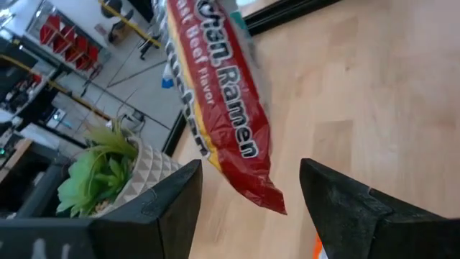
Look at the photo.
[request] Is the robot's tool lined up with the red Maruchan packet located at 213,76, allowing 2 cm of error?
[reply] no
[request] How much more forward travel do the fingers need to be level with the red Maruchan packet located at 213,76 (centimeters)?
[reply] approximately 1.3 cm
